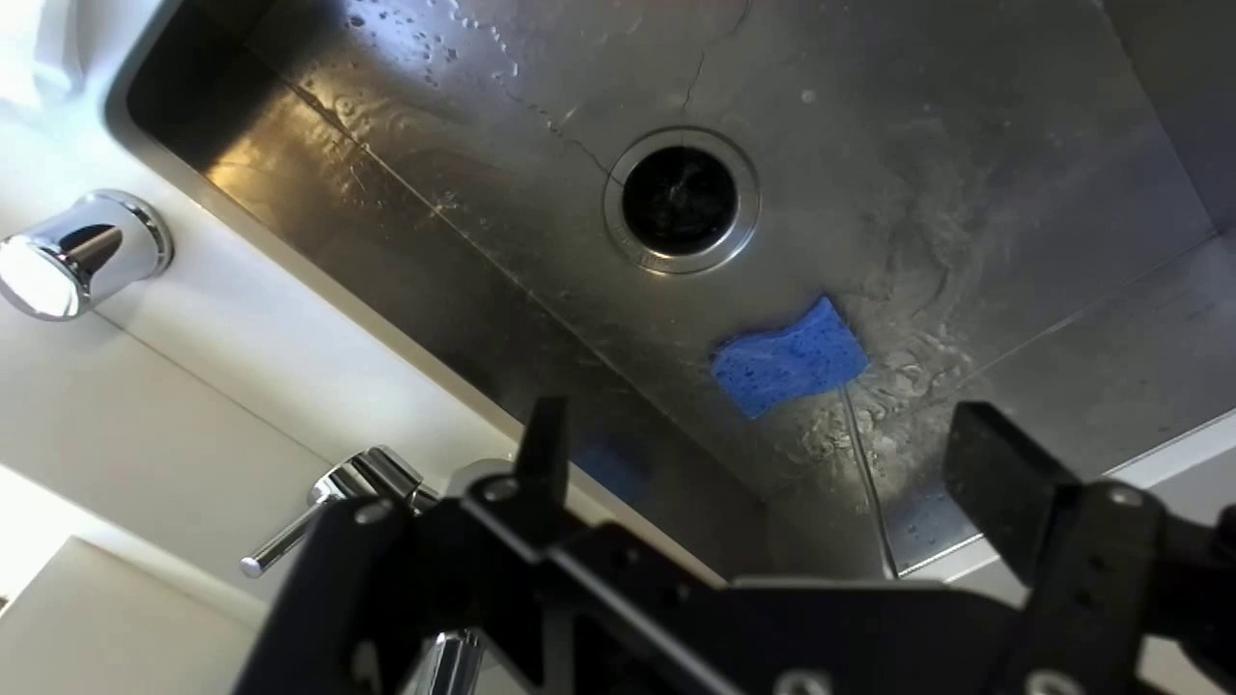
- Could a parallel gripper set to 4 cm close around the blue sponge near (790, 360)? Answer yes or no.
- no
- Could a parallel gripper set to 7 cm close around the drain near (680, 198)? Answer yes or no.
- no
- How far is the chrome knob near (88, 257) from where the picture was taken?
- about 31.7 cm
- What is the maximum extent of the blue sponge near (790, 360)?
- about 11.5 cm
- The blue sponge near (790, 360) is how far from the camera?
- about 58.1 cm
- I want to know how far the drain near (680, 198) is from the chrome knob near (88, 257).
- about 35.7 cm
